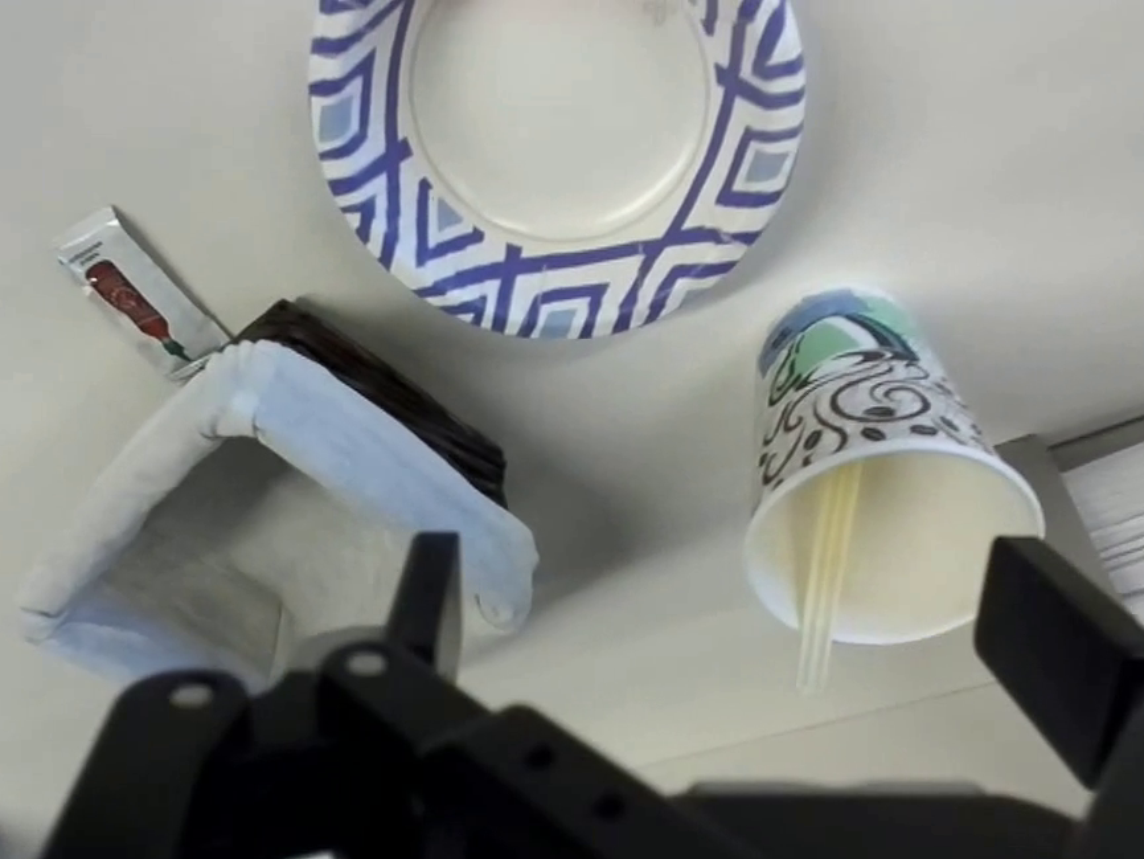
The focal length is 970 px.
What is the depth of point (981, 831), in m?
0.091
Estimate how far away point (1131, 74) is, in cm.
30.5
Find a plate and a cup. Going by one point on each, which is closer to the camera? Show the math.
Plate: pixel (556, 136), depth ≈ 33.1 cm
Cup: pixel (861, 405), depth ≈ 29.4 cm
Comparison: 29.4 < 33.1
Answer: cup
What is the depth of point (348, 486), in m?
0.329
